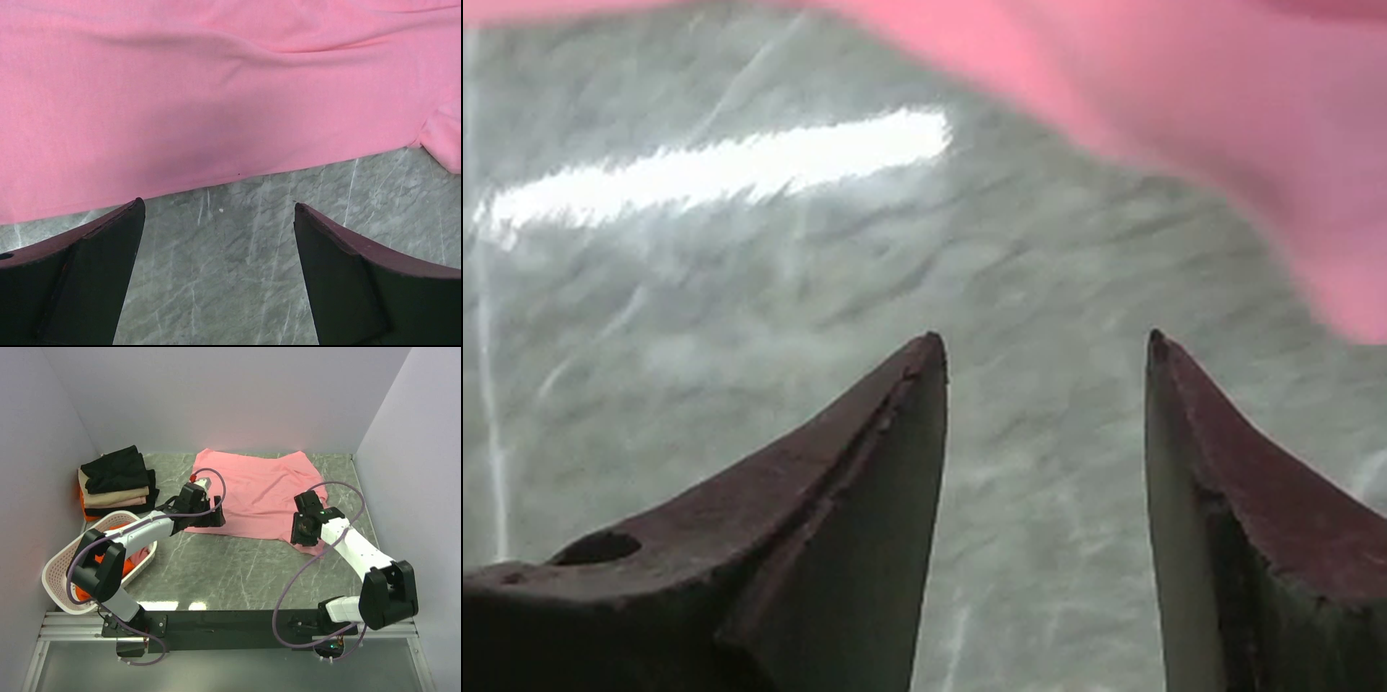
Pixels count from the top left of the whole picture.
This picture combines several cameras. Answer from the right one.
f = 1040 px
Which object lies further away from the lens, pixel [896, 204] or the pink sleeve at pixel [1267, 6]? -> Pixel [896, 204] is further.
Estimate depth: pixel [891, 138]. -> Maybe 8.8 inches.
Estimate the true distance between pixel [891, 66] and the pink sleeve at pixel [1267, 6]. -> approx 3.1 inches
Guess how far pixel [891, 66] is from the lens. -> Roughly 8.5 inches.
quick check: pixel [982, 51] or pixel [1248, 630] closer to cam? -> Pixel [1248, 630] is closest.
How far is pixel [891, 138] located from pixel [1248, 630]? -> Approximately 6.9 inches.
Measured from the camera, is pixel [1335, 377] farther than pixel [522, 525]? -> no
